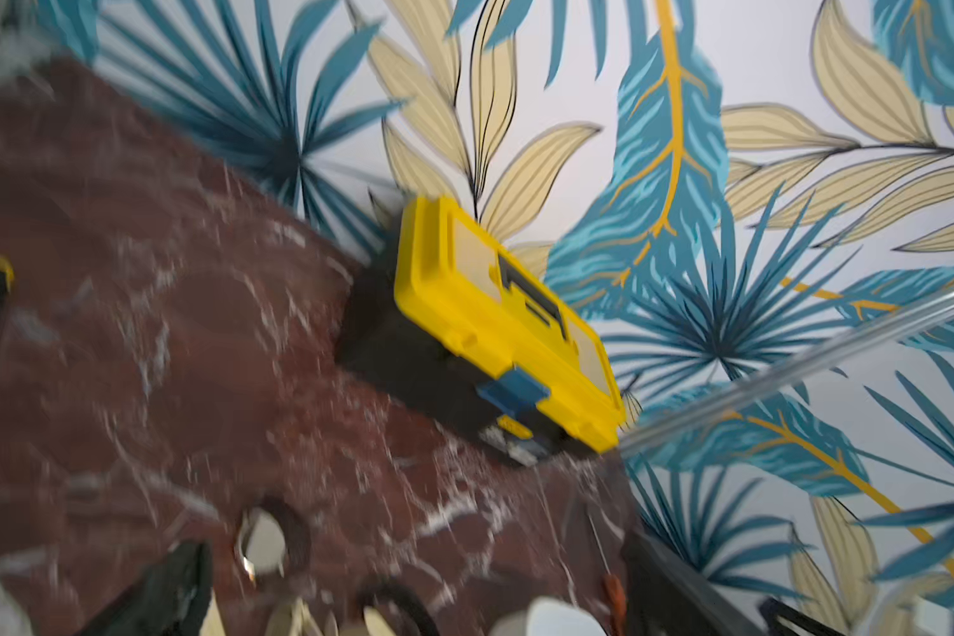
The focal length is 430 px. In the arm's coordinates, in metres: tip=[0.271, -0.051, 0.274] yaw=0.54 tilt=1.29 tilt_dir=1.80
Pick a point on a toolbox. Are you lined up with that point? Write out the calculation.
Toolbox: pixel (461, 334)
Spot straight below the gripper: (65, 635)
Error right in the image ≈ 0.206 m
Error up in the image ≈ 0.235 m
Image right, in the arm's axes = (cos(yaw), sin(yaw)) = (cos(0.54), sin(0.54)) = (0.858, 0.514)
Image up, in the arm's axes = (-sin(yaw), cos(yaw)) = (-0.514, 0.858)
Move = error right * image right + error up * image up = 0.206 * (0.858, 0.514) + 0.235 * (-0.514, 0.858) = (0.056, 0.308) m
Target = tip + move = (0.271, -0.051) + (0.056, 0.308) = (0.327, 0.257) m
Length of the move = sqrt(0.056^2 + 0.308^2) = 0.313 m
Lined up (within 0.02 m)? 0.313 >= 0.02, so no
